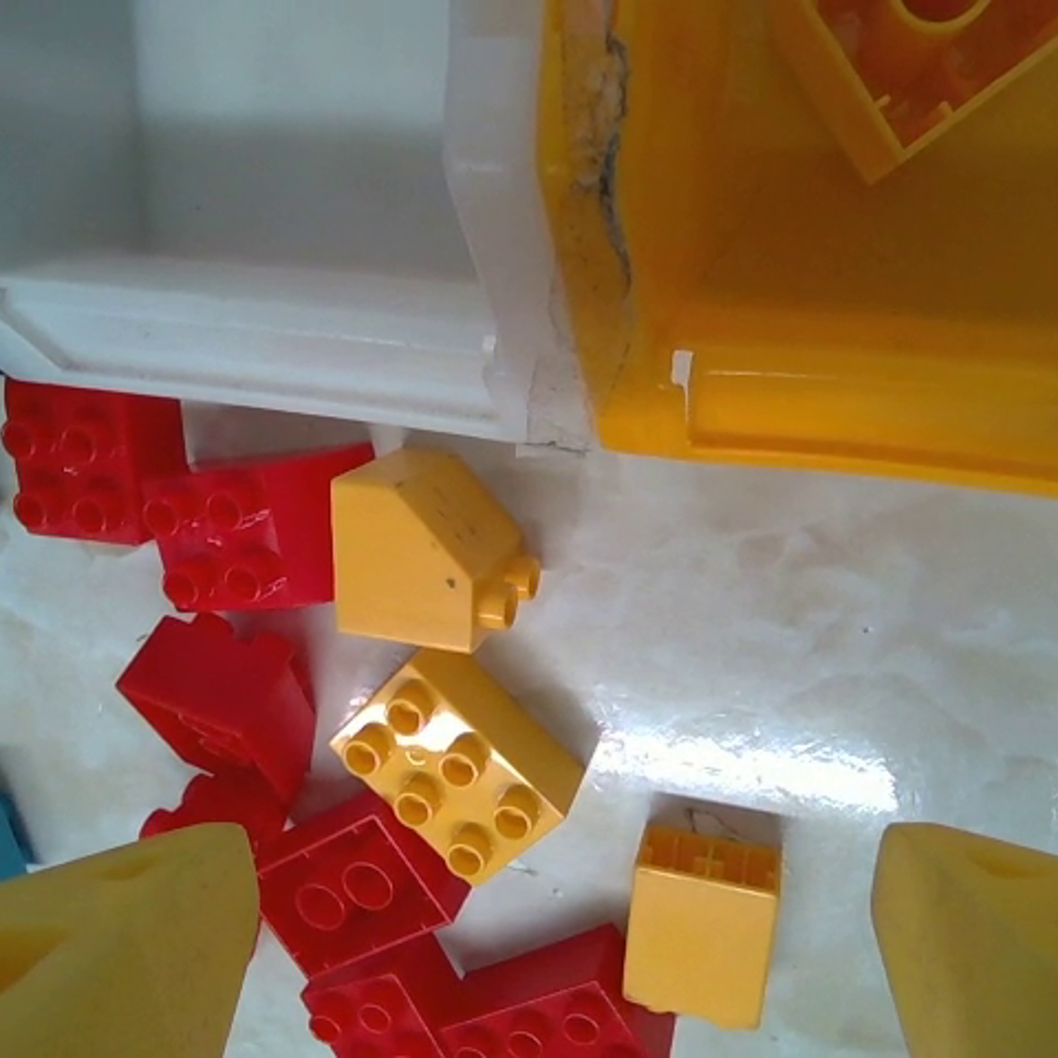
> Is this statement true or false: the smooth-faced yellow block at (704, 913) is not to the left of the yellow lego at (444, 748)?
true
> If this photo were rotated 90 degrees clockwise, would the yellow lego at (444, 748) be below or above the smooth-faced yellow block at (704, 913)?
above
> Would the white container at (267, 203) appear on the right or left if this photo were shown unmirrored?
left
